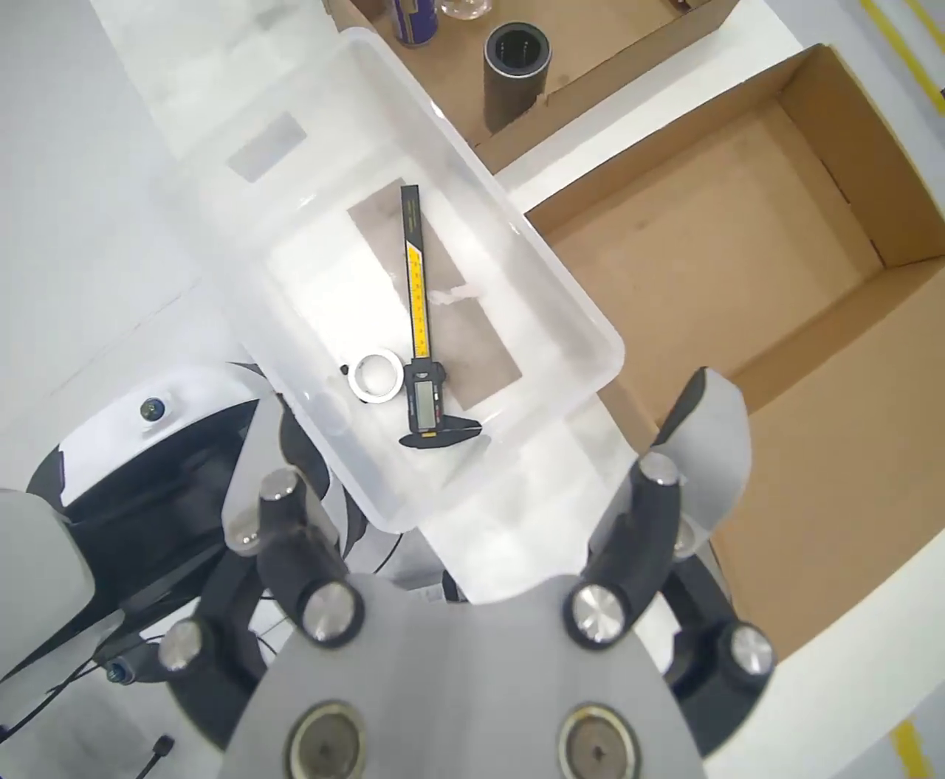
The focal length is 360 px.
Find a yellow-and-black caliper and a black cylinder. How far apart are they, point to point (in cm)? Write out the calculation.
Yellow-and-black caliper: pixel (416, 317), depth: about 31.2 cm
Black cylinder: pixel (513, 71), depth: about 24.9 cm
Difference across the image: about 18.9 cm
Depth difference = 31.2 - 24.9 = 6.3 cm
Straight-line distance = sqrt(difference across the image^2 + depth difference^2) = sqrt(18.9^2 + 6.3^2) = 19.9 cm
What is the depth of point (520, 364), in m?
0.32
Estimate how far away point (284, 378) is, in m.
0.24
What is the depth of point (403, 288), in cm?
32.0
